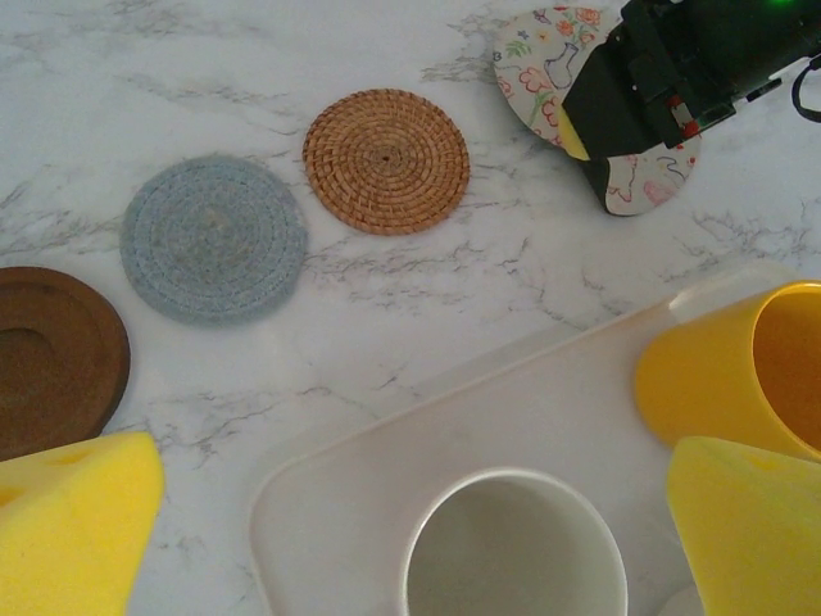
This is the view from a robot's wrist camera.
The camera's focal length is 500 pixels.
Would a coin placed midway between the white cup at (513, 553) and the yellow cup at (733, 372) be on the right of the yellow cup at (733, 372) in the photo?
Answer: no
Which side of the white cup at (513, 553) do I put my fingers on to slide it closer to the gripper, right or left, in the camera view?
Answer: right
